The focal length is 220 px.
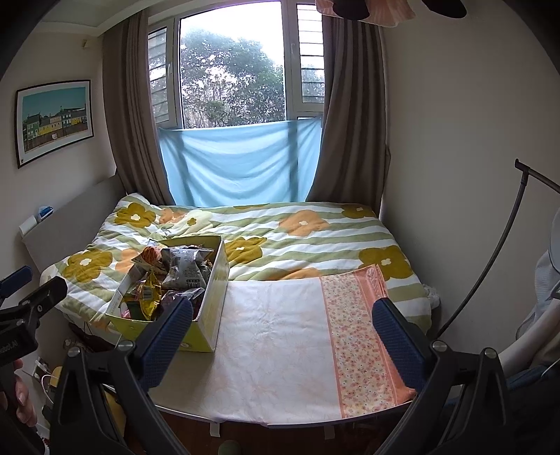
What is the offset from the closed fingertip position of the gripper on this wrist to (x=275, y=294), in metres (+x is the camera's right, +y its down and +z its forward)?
(-0.014, 0.113, 0.431)

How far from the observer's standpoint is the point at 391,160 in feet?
4.025

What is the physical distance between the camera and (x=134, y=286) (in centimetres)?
45.4

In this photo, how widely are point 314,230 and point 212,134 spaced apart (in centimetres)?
107.6

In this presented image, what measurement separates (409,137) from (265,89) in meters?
1.071

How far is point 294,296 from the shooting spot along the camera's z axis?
1.802 feet

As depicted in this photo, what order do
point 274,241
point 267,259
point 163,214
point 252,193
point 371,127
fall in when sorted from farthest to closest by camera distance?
point 252,193
point 163,214
point 371,127
point 274,241
point 267,259

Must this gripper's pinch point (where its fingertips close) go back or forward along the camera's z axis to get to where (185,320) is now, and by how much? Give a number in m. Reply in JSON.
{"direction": "back", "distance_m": 0.028}

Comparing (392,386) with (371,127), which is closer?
(392,386)

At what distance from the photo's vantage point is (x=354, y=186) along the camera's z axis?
1490mm

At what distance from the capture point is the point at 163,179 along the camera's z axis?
1.510 meters

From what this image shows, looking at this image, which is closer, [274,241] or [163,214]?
[274,241]

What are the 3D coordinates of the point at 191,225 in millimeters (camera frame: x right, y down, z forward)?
(-552, -81, 1252)

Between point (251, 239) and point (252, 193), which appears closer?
point (251, 239)

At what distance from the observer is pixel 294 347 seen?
1.374 ft

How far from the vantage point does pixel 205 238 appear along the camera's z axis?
587 mm

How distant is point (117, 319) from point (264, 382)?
1.082 feet

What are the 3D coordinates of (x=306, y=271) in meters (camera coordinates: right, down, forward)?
(0.109, 0.138, 0.895)

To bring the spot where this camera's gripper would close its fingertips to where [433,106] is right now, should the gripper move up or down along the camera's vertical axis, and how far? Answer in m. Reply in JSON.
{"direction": "up", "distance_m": 0.673}

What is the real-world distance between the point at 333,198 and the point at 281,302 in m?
1.188

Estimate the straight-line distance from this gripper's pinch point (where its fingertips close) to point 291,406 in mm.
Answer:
322

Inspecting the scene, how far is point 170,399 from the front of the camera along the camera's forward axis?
298 mm

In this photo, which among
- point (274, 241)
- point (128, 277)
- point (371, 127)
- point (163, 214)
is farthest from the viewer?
point (163, 214)

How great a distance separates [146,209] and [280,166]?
1.066 meters

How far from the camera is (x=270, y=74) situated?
4.156 ft

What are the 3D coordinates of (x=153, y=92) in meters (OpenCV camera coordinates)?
(-1.064, -1.223, 1.239)

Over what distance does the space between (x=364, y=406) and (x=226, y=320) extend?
370 millimetres
